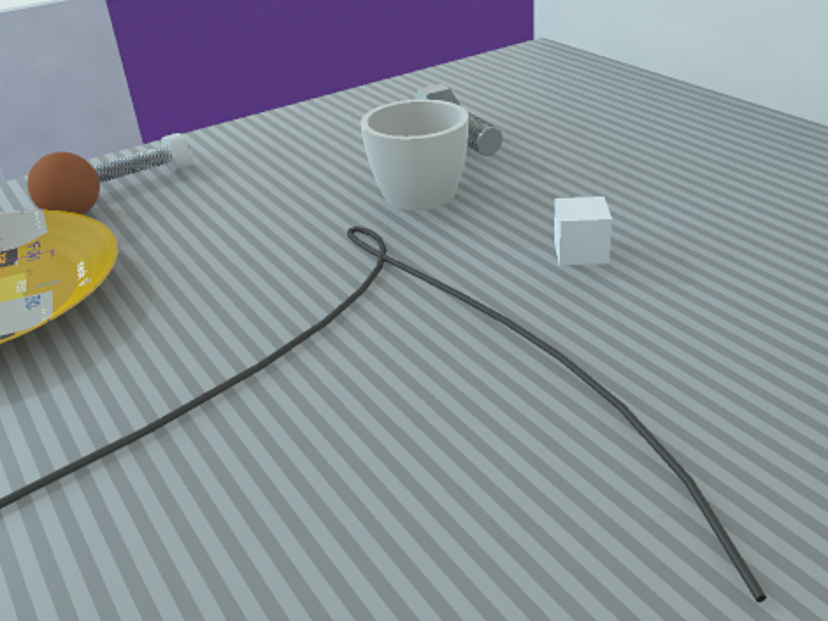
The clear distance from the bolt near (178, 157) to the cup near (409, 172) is 13 cm.
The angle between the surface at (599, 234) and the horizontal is 90 deg.
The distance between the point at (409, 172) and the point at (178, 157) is 17 cm.
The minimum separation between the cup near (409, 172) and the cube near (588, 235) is 7 cm.
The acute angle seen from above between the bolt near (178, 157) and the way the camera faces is 58 deg.
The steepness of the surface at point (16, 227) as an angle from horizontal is 31 deg.
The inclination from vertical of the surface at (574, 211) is 89 deg.
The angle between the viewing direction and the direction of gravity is 57 deg.
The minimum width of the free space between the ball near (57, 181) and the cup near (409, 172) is 16 cm.
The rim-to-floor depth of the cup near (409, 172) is 4 cm.
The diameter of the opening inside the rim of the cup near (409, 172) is 5 cm.
